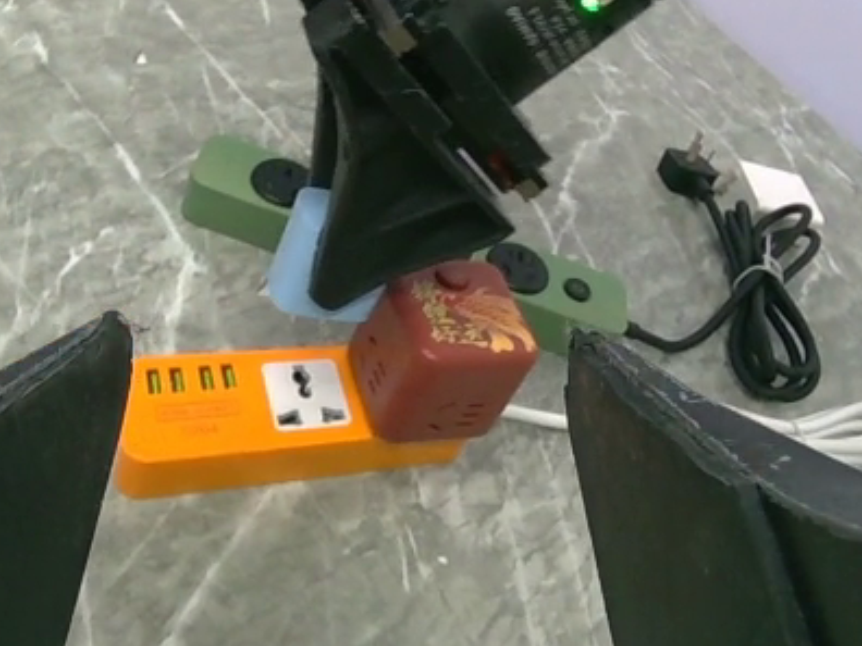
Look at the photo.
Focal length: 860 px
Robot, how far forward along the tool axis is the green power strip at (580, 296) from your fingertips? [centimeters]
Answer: Estimated 19.4 centimeters.
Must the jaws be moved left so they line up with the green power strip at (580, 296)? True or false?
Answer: false
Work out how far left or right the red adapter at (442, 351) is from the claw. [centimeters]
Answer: Should be 2.9 centimeters to the right.
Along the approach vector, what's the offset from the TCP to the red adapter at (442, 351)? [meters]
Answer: About 0.095 meters.
